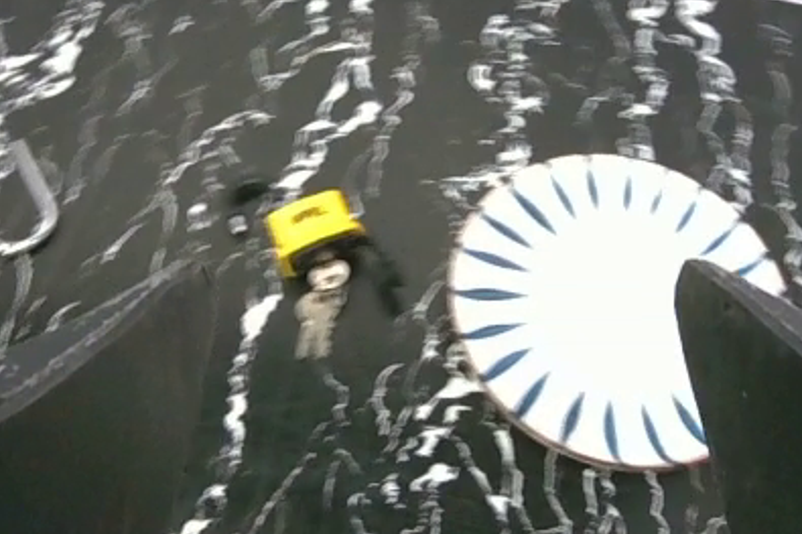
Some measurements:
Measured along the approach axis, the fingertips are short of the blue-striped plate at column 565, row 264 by 18.9 centimetres.
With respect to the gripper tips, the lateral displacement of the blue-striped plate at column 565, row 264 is 7.0 centimetres right.
